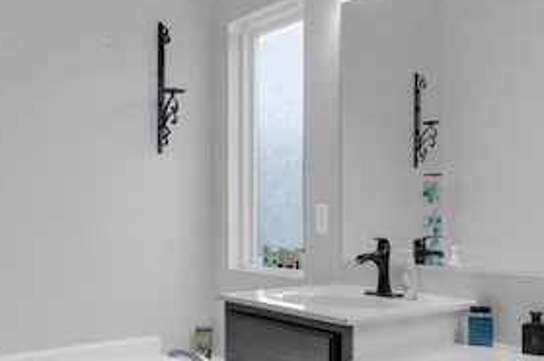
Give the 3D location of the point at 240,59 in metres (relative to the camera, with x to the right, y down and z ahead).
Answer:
(-0.15, -0.56, 3.04)

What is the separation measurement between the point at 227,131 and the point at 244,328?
1.18 m

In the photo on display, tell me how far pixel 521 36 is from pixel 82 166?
1771 mm

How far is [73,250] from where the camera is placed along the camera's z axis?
267 cm

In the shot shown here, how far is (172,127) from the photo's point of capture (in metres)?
2.98

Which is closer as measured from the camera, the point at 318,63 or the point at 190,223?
the point at 318,63

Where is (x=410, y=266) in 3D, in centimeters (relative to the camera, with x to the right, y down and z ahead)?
(45, 28, 208)

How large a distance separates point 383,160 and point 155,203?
1.14 metres

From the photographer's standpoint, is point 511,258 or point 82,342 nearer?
point 511,258

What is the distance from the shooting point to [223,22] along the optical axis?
306 centimetres

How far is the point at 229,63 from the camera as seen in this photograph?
3011 millimetres

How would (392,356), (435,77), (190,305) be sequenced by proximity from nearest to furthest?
(392,356), (435,77), (190,305)

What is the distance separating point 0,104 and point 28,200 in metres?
0.39

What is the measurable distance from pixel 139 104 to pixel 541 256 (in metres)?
1.82

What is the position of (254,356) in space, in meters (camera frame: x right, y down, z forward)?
(-0.06, 0.57, 2.03)

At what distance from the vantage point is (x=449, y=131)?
6.70 feet

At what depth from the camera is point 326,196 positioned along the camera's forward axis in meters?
2.49

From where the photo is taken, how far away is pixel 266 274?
9.04 ft

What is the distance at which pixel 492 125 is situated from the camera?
192 centimetres

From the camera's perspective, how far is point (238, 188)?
301 centimetres

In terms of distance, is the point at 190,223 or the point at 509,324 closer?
the point at 509,324

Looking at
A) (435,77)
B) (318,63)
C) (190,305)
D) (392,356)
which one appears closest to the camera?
(392,356)

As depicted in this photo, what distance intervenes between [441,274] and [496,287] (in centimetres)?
20
